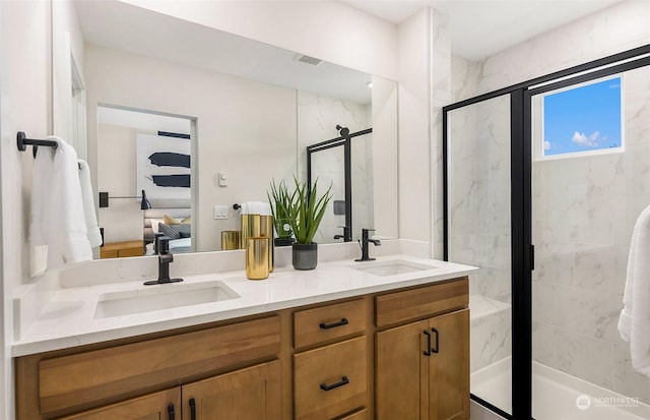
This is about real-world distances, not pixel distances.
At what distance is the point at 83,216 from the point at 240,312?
1.86 ft

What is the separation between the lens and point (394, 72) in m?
2.31

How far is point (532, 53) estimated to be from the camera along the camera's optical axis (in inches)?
101

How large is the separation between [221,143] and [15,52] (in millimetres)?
875

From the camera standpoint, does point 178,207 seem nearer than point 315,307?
No

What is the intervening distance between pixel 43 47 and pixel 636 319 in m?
2.17

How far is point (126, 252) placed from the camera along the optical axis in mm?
1441

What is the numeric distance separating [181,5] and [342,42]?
93 centimetres

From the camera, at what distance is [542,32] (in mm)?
2455

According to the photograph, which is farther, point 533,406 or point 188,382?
point 533,406

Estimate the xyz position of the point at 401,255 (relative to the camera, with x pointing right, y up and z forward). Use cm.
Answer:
(51, -30, 222)

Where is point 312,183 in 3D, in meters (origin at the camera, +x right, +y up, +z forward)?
(-0.07, 0.15, 1.96)

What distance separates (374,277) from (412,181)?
0.92 m

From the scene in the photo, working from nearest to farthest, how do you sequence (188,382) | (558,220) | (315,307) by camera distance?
(188,382)
(315,307)
(558,220)

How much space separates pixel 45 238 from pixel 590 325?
2786 mm

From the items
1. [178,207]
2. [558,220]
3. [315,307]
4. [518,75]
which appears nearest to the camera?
[315,307]

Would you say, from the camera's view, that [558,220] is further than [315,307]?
Yes

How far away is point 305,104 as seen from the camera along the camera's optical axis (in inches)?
77.1

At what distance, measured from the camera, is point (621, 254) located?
1.85 meters

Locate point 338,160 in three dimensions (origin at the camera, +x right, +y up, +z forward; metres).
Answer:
(0.09, 0.31, 2.08)

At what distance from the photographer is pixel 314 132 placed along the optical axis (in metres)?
1.99

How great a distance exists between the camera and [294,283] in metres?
1.43

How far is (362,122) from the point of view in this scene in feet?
7.13
